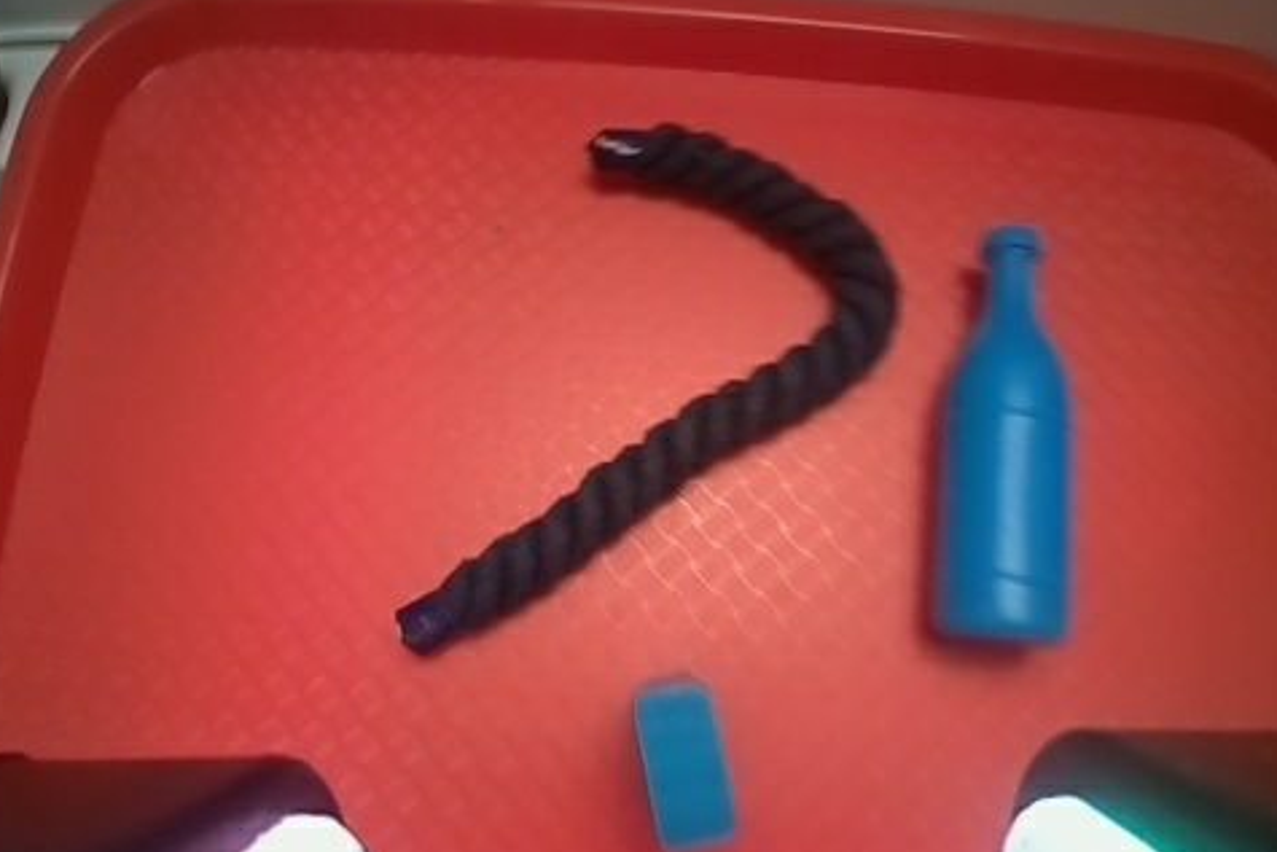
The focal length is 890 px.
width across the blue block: 0.016 m
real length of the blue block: 0.032 m
